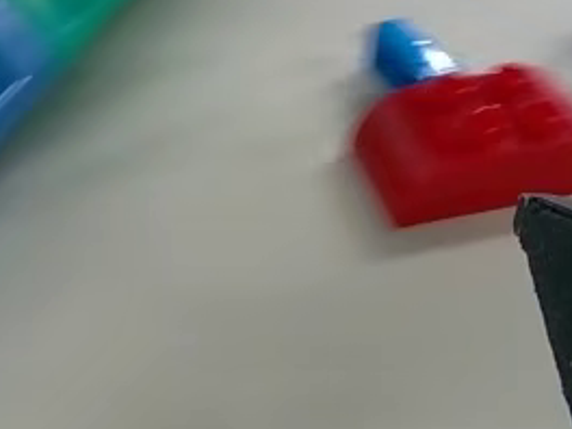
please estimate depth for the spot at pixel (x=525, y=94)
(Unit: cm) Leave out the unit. 23.5
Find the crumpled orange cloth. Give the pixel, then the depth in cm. Crumpled orange cloth not visible
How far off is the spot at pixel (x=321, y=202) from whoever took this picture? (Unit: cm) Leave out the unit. 23.4
